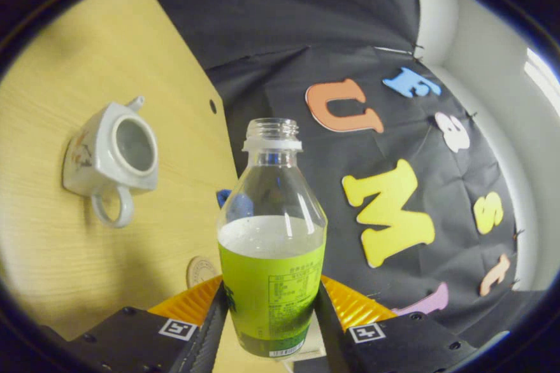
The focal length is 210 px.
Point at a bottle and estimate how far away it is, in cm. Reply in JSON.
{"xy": [271, 226], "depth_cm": 9.8}
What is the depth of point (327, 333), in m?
0.083
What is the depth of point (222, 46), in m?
0.734
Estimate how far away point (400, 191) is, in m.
0.648
